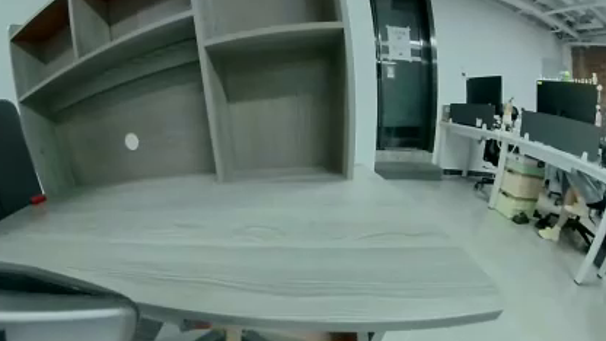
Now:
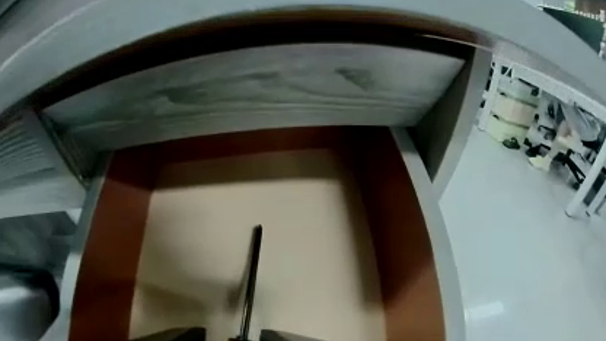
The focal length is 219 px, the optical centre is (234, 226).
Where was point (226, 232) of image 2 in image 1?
out of view
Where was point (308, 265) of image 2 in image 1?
out of view
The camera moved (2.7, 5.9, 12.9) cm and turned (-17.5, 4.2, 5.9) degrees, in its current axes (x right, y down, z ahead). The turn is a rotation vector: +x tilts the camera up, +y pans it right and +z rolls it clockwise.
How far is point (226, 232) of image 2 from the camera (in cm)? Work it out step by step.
In image 1: out of view, so can't triangulate
Depth ≈ 15.9 cm
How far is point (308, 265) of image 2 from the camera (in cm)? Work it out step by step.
In image 1: out of view, so can't triangulate
Depth ≈ 14.0 cm
